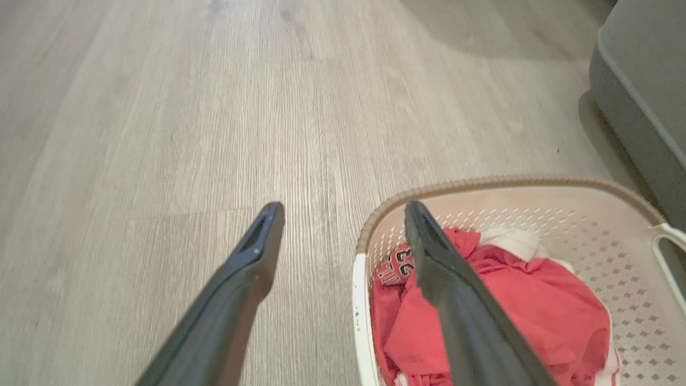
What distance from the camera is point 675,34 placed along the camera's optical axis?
1.012 feet

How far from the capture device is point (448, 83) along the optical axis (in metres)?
0.543

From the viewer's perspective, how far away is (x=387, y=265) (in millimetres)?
358

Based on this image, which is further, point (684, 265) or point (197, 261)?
point (197, 261)

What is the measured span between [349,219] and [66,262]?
1.312ft

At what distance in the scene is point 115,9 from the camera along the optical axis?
0.667 metres

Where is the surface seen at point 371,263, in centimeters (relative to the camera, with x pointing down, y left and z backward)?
(7.0, -2.9, -31.0)

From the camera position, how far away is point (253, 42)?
605 mm

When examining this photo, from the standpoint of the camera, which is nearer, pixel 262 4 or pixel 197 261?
pixel 197 261

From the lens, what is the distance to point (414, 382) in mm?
306

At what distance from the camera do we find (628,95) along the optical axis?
38.1 cm

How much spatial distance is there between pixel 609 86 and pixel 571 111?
97mm

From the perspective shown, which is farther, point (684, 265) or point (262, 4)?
point (262, 4)

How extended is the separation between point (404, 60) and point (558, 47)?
0.329 m

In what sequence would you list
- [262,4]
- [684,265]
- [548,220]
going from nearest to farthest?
1. [684,265]
2. [548,220]
3. [262,4]

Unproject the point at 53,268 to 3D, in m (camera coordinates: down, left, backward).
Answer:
(0.106, 0.402, -0.421)

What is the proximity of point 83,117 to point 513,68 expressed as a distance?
809mm

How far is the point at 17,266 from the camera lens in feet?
1.390

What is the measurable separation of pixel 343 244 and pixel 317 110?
245mm

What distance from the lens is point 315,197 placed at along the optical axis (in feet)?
1.485

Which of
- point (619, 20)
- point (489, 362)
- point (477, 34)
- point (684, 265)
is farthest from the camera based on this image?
point (477, 34)

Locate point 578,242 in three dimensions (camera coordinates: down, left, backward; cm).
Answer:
(5.7, -27.0, -33.5)

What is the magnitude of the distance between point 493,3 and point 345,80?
422mm
